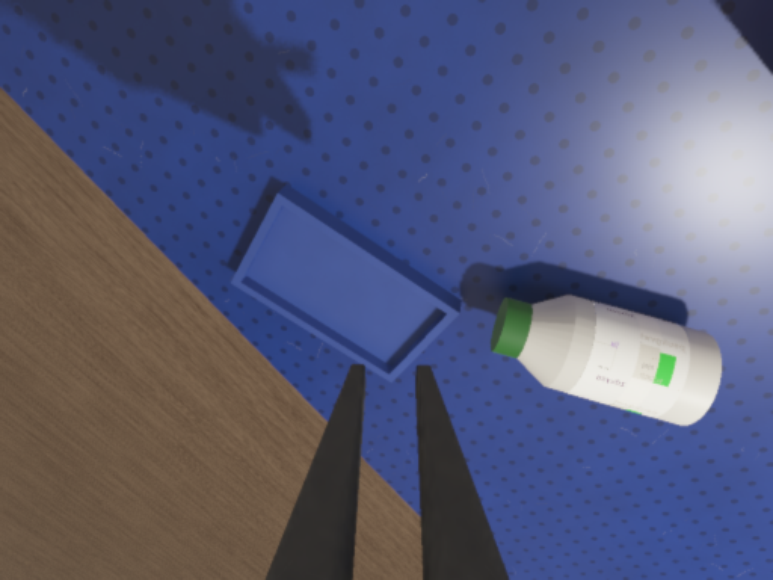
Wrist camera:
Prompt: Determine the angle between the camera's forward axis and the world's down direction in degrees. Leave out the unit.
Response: 36

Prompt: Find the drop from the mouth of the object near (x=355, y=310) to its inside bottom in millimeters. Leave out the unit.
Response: 8

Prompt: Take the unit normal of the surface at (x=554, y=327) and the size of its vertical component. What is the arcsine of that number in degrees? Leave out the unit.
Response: 30

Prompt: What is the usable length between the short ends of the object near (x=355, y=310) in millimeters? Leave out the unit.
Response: 110

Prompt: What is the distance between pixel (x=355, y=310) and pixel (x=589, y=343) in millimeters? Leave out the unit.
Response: 135

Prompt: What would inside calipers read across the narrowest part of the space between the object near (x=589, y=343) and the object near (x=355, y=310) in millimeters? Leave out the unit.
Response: 20

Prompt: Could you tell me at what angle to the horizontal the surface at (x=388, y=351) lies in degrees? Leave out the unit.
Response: 0

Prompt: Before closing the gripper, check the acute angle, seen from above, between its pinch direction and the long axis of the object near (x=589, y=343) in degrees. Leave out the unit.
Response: 10

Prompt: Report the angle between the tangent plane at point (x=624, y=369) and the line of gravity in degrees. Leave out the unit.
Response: 65

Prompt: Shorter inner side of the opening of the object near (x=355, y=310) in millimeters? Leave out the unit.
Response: 64

